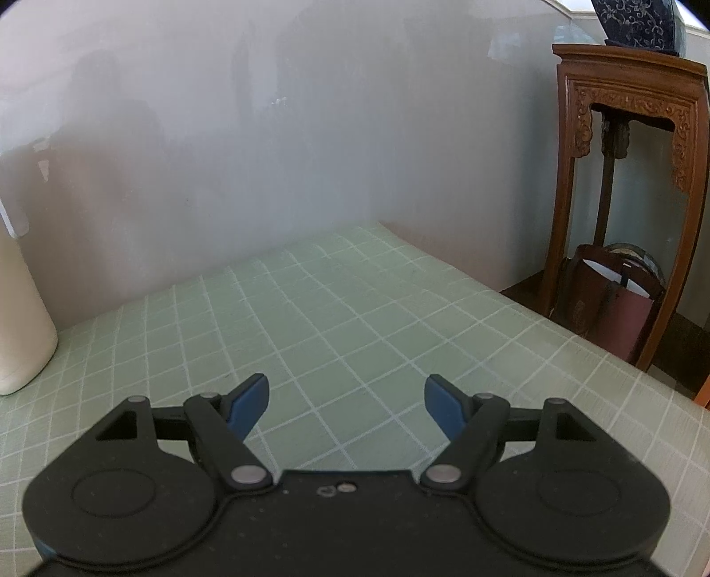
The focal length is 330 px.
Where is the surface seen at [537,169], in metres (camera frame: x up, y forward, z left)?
(0.313, 0.642, -0.441)

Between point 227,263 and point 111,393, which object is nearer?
point 111,393

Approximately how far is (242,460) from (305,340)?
19.5 centimetres

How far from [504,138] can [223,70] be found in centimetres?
53.0

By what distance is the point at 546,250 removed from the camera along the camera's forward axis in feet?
2.583

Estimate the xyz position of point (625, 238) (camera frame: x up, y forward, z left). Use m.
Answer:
(0.194, 0.727, -0.832)

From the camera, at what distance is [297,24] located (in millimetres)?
313

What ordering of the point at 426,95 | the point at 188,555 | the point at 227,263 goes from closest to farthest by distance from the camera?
1. the point at 188,555
2. the point at 227,263
3. the point at 426,95

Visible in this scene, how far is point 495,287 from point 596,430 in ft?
2.362

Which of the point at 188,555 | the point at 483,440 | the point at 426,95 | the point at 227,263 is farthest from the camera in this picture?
the point at 426,95

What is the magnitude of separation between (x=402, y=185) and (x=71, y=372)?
0.506m

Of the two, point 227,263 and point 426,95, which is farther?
point 426,95

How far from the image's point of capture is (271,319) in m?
0.285

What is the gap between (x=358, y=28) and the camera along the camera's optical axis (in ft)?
1.144

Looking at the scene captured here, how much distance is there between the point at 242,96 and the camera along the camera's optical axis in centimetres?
33.0

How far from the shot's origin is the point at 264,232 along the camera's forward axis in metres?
0.420

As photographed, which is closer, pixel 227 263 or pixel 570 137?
pixel 227 263

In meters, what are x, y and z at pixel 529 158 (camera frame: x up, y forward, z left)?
(0.324, 0.613, -0.404)

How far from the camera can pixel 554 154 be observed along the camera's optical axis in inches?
25.89

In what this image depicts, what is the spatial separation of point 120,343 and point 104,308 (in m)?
0.117

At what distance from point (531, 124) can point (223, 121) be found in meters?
0.636

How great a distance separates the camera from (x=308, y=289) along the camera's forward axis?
32.3 centimetres

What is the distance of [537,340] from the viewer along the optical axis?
219 mm
